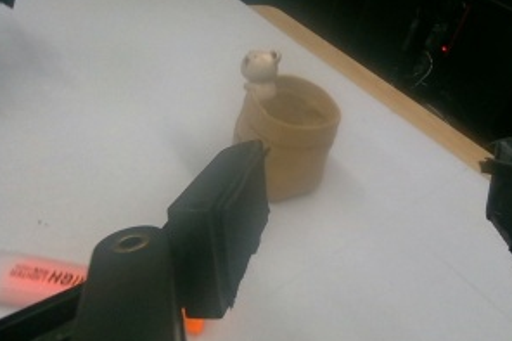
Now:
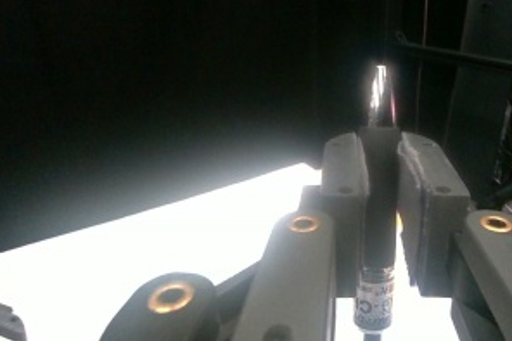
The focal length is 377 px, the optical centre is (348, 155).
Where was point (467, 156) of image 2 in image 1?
[372, 55]
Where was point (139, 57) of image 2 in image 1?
out of view
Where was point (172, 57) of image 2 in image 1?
out of view
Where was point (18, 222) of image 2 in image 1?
out of view
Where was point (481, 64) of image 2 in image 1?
out of view
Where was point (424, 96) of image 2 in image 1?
out of view
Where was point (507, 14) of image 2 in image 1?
out of view
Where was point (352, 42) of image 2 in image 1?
out of view
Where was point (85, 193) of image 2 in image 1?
out of view
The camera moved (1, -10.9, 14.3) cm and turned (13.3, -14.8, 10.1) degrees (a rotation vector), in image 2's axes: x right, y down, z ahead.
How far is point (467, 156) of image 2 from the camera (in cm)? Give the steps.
In image 1: (372, 55)
Lens distortion: small
Corrected for the turn = (372, 55) rotated by (-13.3, 14.8, -10.1) degrees = (460, 131)
Shift in y = 131 - 156 = -25 px
Pixels from centre = 131 - 155 = -24 px
Depth = (focal length * move down - pixels from centre * move ahead) / shift = (377 * (-10.9) - (-24) * 14.3) / (-25) = (-4109.3 - (-343.2)) / (-25) = -3766.1 / (-25) = 150.6 cm
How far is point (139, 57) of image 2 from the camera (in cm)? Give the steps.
In image 1: out of view, so can't triangulate
Depth ~ 69.3 cm
